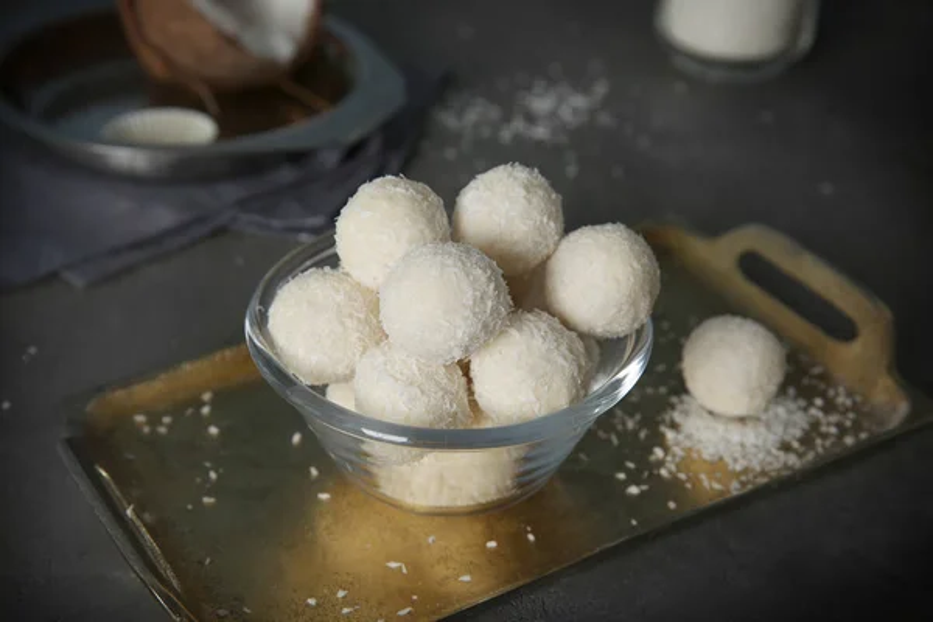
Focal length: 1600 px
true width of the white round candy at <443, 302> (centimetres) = 3.1
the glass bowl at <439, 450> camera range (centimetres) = 38.4
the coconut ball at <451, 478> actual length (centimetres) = 3.5
